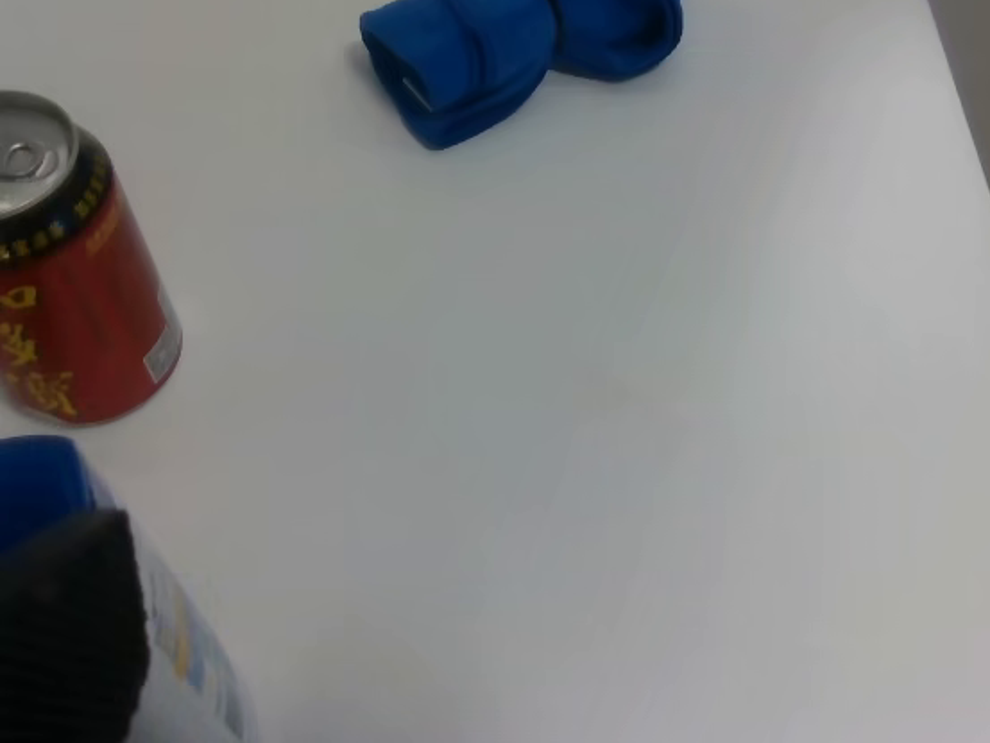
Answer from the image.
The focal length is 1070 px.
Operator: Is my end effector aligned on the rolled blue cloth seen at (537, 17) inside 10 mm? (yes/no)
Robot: No
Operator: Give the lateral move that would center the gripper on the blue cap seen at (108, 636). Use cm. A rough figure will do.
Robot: About 5 cm left, I think.
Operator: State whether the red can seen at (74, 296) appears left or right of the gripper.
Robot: Left, no doubt.
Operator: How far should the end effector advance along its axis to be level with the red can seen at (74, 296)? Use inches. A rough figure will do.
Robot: About 9 in along the axis.
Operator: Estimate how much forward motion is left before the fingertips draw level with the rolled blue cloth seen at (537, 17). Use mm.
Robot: 406 mm from the fingertips.
